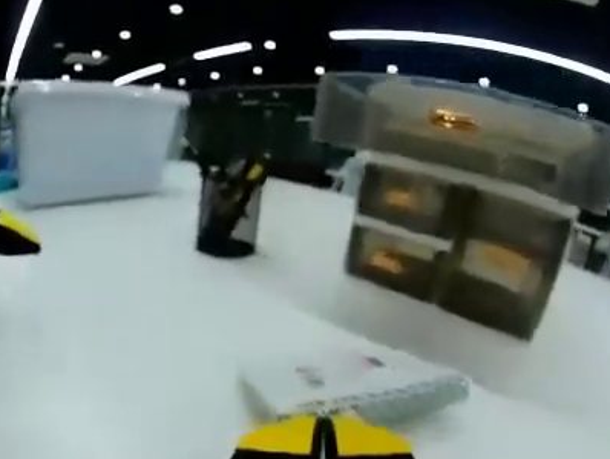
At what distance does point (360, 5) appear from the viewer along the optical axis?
125.38 inches

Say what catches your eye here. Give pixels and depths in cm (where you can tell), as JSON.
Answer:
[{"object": "tabletop", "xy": [123, 347], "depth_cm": 18.8}, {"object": "white stationery box", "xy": [353, 381]}]

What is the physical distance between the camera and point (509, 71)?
3681 mm

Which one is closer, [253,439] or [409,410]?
[253,439]

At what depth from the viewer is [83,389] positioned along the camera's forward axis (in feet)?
0.46

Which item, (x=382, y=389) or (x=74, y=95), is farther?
(x=74, y=95)

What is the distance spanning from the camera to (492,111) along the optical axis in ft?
0.57

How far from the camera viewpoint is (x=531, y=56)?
8.479ft

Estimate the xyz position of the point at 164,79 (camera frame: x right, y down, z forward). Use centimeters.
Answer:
(-279.9, -303.9, 557.5)

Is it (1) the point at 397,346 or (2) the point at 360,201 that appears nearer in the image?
(1) the point at 397,346

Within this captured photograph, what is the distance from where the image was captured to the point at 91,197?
582 mm

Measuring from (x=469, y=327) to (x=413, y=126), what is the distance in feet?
0.68

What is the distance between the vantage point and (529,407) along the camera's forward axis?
0.17 m

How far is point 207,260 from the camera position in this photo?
0.37 metres

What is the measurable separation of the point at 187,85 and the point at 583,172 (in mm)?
6729

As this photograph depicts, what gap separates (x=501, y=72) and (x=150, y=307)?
5201 mm

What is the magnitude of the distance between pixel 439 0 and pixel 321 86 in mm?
3587

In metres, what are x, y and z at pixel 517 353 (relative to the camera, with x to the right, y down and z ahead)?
(0.201, 0.113, 0.244)
